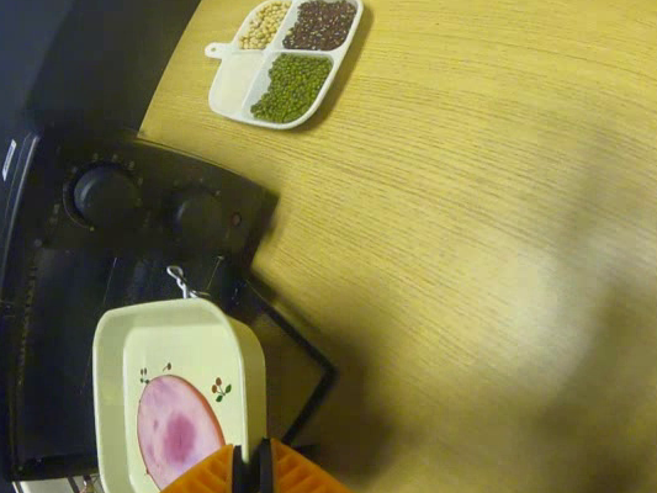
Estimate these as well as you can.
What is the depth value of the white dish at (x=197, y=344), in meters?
0.172

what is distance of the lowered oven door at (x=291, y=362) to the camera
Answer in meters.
0.290

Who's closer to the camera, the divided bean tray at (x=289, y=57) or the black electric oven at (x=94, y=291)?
black electric oven

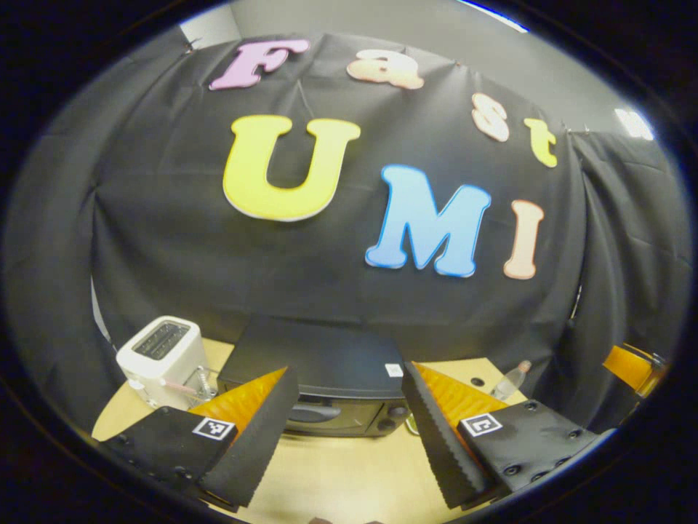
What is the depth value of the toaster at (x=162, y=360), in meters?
0.284

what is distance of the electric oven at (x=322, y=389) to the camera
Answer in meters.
0.290

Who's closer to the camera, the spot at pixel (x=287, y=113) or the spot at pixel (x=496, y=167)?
spot at pixel (x=287, y=113)

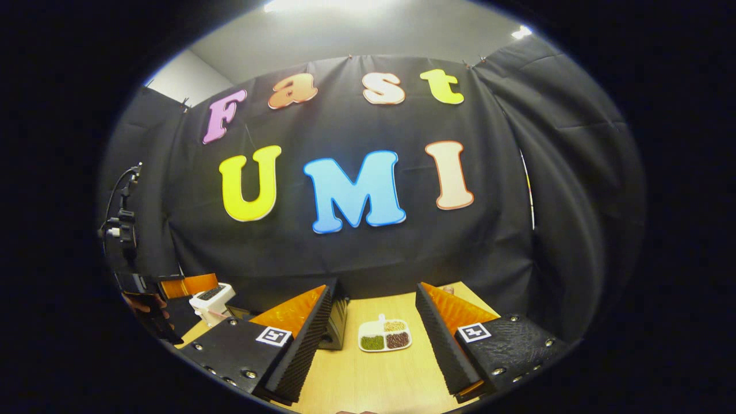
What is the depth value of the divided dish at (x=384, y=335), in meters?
0.434

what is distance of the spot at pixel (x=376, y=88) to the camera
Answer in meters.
0.621

